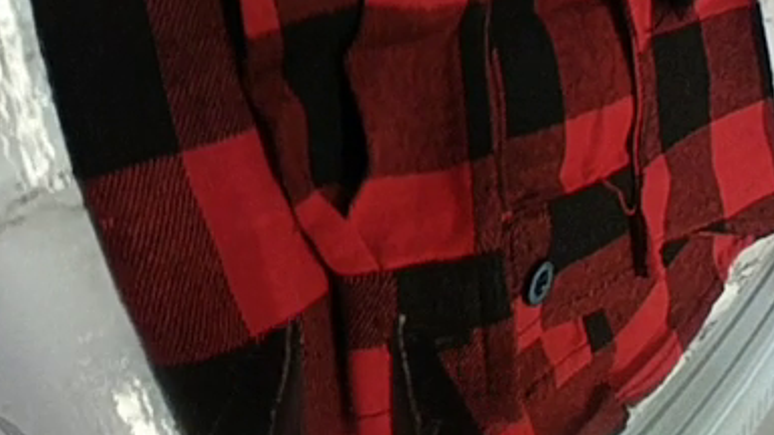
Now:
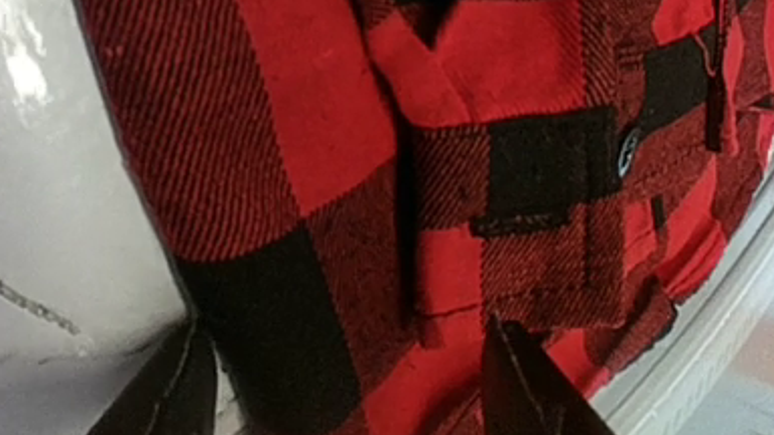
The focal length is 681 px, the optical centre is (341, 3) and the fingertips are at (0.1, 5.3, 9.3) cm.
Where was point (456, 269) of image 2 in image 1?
[379, 380]
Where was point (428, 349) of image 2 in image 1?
out of view
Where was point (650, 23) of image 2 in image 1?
[555, 176]
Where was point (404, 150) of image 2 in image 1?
[333, 290]
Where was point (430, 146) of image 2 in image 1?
[349, 287]
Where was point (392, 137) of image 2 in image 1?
[323, 281]
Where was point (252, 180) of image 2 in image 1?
[210, 308]
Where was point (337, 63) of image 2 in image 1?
[270, 225]
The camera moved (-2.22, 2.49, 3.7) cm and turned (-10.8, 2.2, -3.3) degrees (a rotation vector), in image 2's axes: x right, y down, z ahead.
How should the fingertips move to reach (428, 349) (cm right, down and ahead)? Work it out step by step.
In image 1: out of view, so can't triangulate
Depth ≈ 10.7 cm
Right of the camera ≈ 1.5 cm
Down from the camera ≈ 6.0 cm
From the fingertips = (right, down, depth) - fingertips = (1.5, 6.0, 10.7) - (0.1, 5.3, 9.3) = (1.4, 0.7, 1.4) cm
Between the fingers? maybe
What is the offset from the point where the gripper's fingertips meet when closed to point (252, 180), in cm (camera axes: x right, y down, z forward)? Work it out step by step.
In image 1: (210, 308)
Lens distortion: too large to triangulate
Depth ≈ 8.9 cm
Right of the camera = (x - centre x) × depth / focal length = (252 - 341) × 8.9 / 681 = -1.2 cm
Down from the camera = (y - centre y) × depth / focal length = (180 - 3) × 8.9 / 681 = 2.3 cm
From the fingertips = (right, down, depth) - fingertips = (-1.2, 2.3, 8.9) - (0.1, 5.3, 9.3) = (-1.3, -3.0, -0.4) cm
Between the fingers? no
